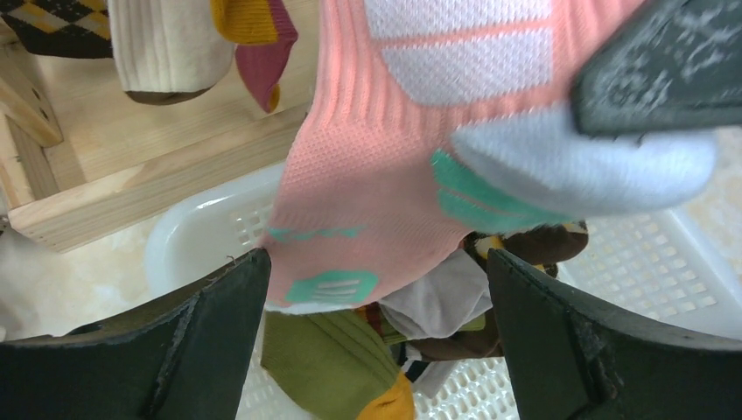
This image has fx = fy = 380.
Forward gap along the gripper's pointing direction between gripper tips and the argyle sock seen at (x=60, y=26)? approximately 8 in
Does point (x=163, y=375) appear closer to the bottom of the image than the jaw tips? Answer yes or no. yes
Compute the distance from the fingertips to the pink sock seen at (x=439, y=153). approximately 3 in
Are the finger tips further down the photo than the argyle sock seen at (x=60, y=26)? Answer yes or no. yes
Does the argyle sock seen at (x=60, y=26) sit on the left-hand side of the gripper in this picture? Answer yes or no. yes
